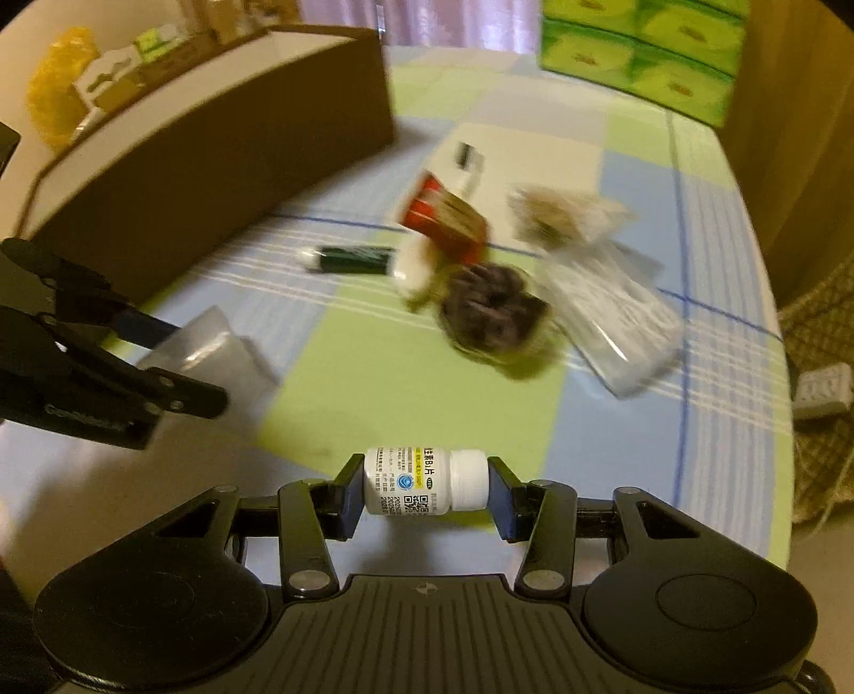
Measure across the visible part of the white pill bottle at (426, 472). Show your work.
Physical span: about 2.2 cm
Endpoints: (426, 447), (426, 514)
Span in pixels = 514 - 447 = 67 px
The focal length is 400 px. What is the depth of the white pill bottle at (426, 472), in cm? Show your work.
Depth = focal length * physical span / span in pixels = 400 * 2.2 / 67 = 13.1 cm
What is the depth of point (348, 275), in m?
0.257
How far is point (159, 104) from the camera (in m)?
0.313
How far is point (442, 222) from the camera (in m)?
0.212
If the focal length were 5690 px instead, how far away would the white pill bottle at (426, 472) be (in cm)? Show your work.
Depth = focal length * physical span / span in pixels = 5690 * 2.2 / 67 = 186.8 cm
